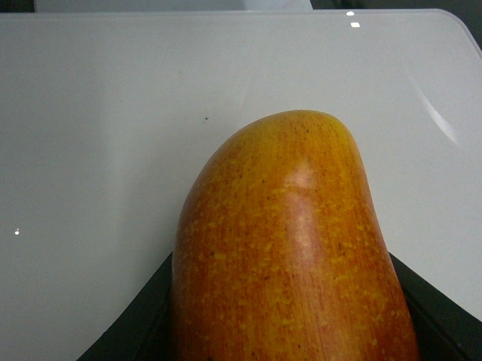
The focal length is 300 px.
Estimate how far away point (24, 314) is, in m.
0.099
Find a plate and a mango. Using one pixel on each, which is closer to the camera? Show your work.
Plate: at (114, 113), depth ≈ 13.2 cm
Mango: at (286, 248), depth ≈ 5.9 cm
Depths: 5.9 < 13.2
Closer to the camera: mango
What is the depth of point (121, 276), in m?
0.107
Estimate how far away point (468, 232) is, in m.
0.142
